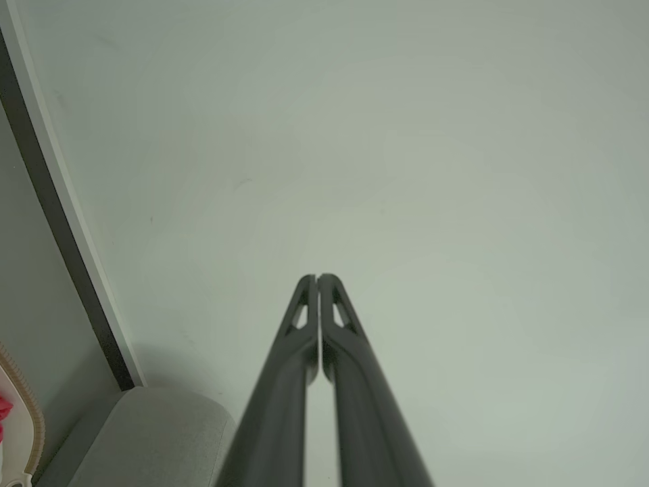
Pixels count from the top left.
Find the real distance, not the image one, between the surface at (402, 249) and the surface at (386, 138).
A: 128 mm
B: 206 mm
Answer: B
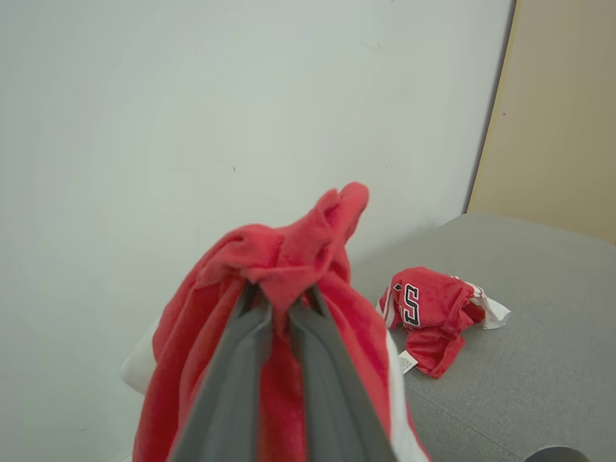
Find the real distance, not the image one, between the surface at (22, 40) and the beige panel at (579, 115).
A: 779 mm
B: 1596 mm
Answer: B
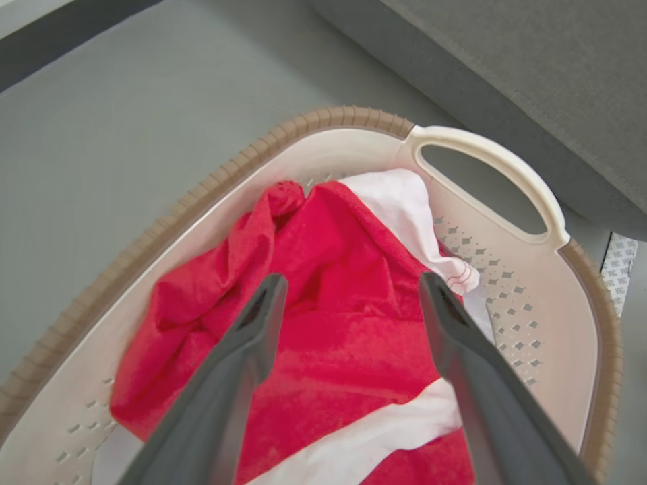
Find the real distance, not the image one, between the seat at (586, 88) and the clothing at (331, 230).
A: 232 mm
B: 131 mm
C: 411 mm
D: 730 mm
Answer: A
